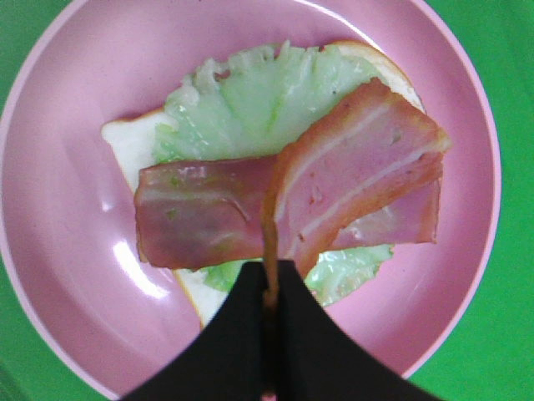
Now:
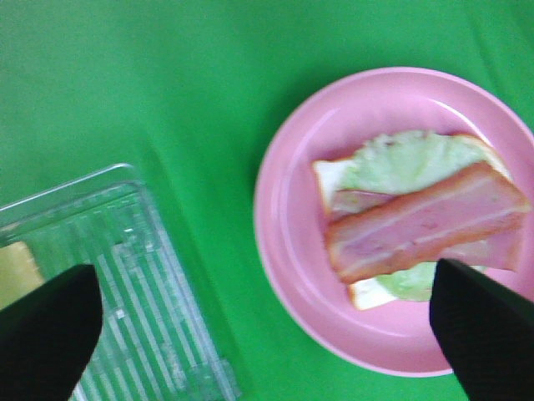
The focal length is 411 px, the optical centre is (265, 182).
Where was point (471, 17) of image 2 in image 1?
out of view
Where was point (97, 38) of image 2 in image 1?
out of view
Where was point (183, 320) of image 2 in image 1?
out of view
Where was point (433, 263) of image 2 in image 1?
[321, 254]
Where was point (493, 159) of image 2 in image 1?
[389, 75]
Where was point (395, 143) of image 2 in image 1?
[231, 72]
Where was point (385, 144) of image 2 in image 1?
[216, 77]
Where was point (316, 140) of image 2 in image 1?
[104, 87]
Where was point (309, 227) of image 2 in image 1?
[129, 231]
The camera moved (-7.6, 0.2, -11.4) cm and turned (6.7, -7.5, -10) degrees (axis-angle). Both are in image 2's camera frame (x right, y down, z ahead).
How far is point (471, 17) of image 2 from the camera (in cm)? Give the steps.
Same point in image 1: out of view, so can't triangulate
Estimated depth ≈ 30.8 cm
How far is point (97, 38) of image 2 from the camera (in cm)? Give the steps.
Same point in image 1: out of view, so can't triangulate
Estimated depth ≈ 30.2 cm
